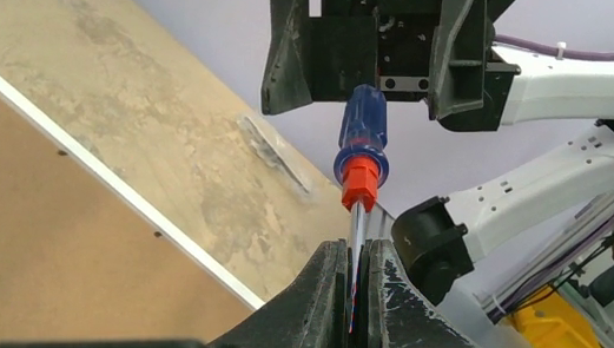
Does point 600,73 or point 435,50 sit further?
point 600,73

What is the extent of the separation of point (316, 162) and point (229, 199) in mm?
290

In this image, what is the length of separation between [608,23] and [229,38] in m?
0.568

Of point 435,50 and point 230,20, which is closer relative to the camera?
point 435,50

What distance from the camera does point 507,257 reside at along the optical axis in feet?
2.788

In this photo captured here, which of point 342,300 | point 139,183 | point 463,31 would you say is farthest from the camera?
point 139,183

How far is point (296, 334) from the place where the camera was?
8.2 centimetres

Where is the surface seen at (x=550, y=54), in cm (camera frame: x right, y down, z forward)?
(22.5, -11.0, 43.8)

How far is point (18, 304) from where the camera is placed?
32.0 centimetres

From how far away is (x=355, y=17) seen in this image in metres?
0.294

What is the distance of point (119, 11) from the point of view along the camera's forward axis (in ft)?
2.375

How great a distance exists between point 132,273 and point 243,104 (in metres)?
0.429

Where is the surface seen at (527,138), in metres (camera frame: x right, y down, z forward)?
(0.349, -0.056, 0.761)

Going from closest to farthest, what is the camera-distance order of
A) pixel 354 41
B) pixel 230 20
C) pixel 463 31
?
pixel 463 31 → pixel 354 41 → pixel 230 20

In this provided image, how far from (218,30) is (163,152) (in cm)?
32.7

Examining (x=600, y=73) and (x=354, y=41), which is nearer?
(x=354, y=41)

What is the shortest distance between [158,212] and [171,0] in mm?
469

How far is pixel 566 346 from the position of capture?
86.3cm

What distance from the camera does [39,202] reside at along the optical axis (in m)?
0.384

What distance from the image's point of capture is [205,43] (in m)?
0.817

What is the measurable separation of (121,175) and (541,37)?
58.3 centimetres

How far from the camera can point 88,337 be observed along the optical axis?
0.333 meters

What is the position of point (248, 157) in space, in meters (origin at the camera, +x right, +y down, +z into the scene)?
(-0.073, -0.021, 0.670)
